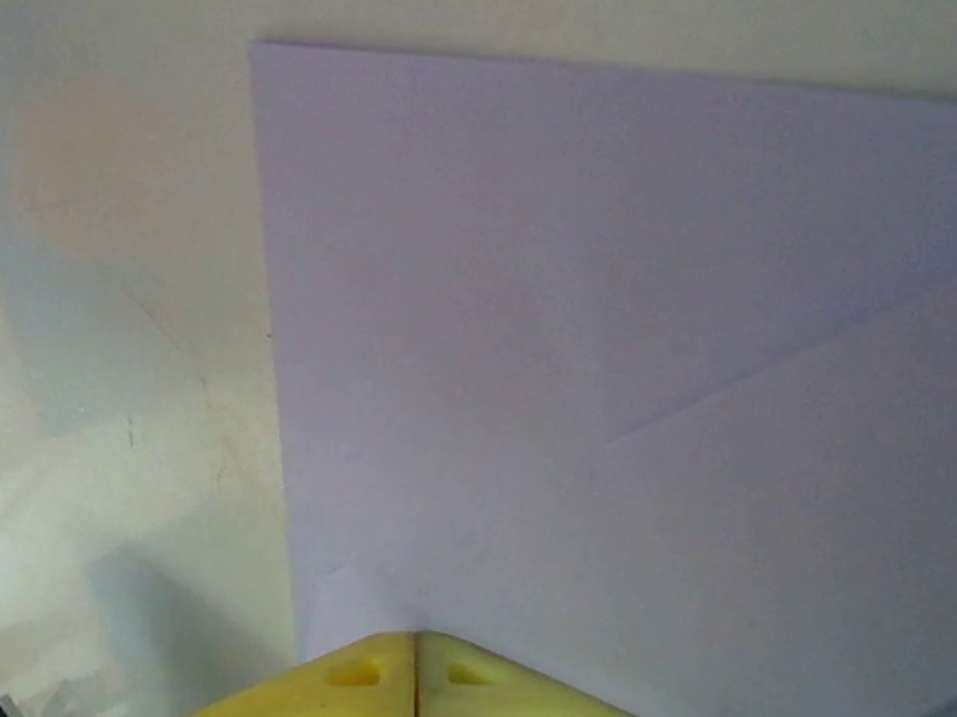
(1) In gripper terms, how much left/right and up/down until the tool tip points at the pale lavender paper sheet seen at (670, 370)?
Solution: right 0.018 meters, up 0.047 meters
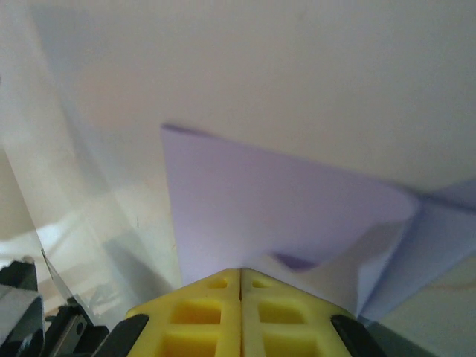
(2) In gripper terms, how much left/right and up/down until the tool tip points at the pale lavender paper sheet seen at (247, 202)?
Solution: right 0.002 meters, up 0.029 meters
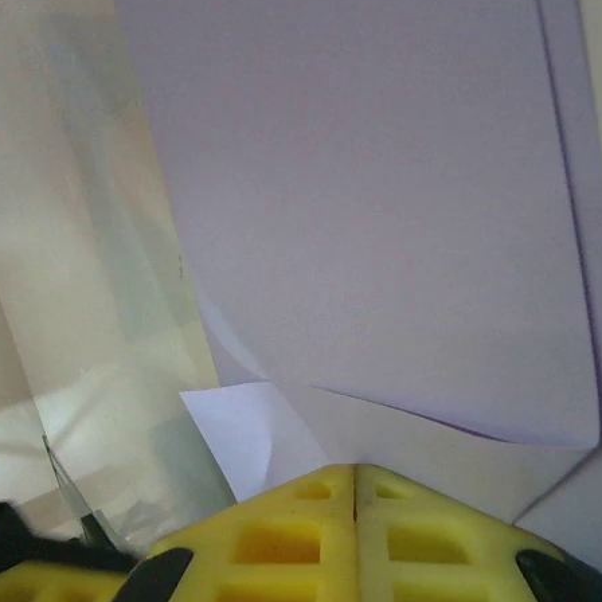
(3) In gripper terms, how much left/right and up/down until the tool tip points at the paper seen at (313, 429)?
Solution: left 0.008 meters, up 0.004 meters
